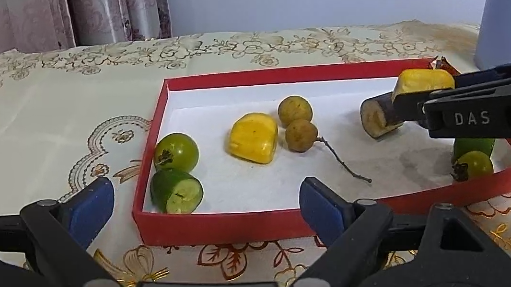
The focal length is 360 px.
Where is the cream floral cloth located at (14, 129) relative to the thin twig in the image, left or right? -> left
Do you think the yellow chunk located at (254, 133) is too wide for the gripper fingers if they open to 7.8 cm? -> no
Toward the yellow chunk: must the cream floral cloth located at (14, 129) shift left or right in the frame? -> right
